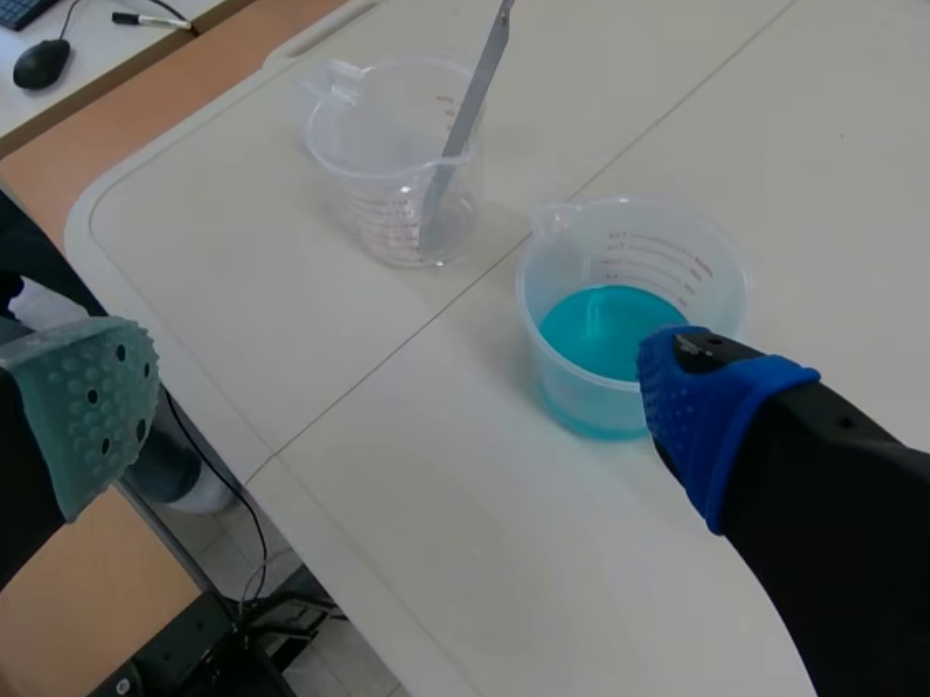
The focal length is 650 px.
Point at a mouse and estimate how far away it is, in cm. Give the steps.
Position in the image: (40, 68)
Edges: (24, 54), (61, 73)
Apparent size = √((61 - 24)² + (73 - 54)²) = 42 px
Physical size ≈ 5.7 cm
Depth = focal length × physical size / apparent size = 650 × 5.7 / 42 = 88.2 cm
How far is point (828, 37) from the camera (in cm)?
45.7
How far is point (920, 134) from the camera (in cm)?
40.6
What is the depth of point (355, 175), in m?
0.320
